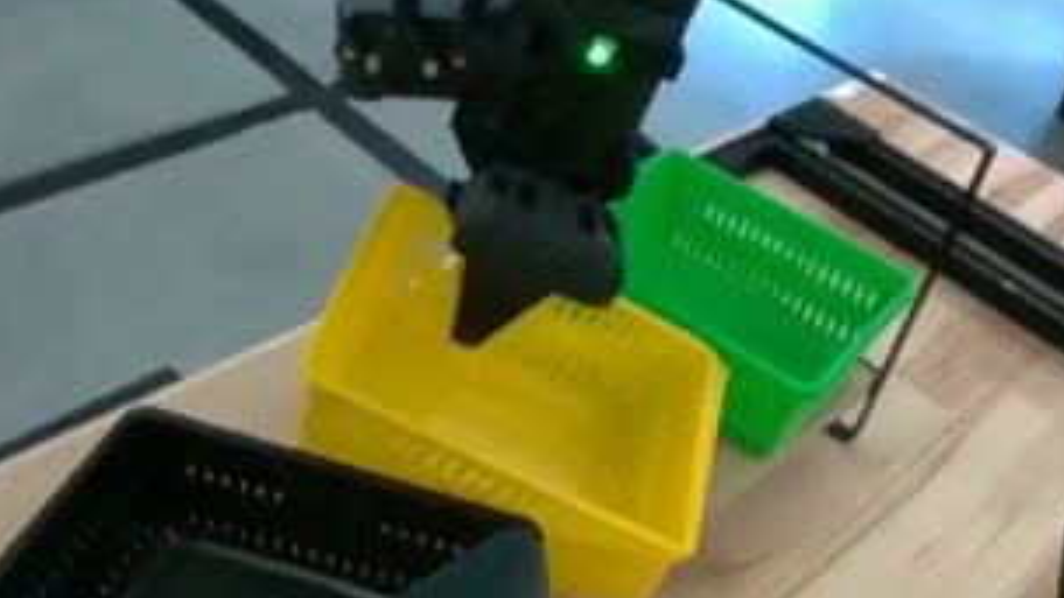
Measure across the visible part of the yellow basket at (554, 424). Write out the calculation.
Real span ≈ 16.8 cm
Edge pixels: (332, 301), (702, 507)
Apparent span = √((702 − 332)² + (507 − 301)²) = 423 px
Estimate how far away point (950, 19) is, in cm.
315.0
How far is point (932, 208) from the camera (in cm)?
79.0
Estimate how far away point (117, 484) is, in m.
0.40
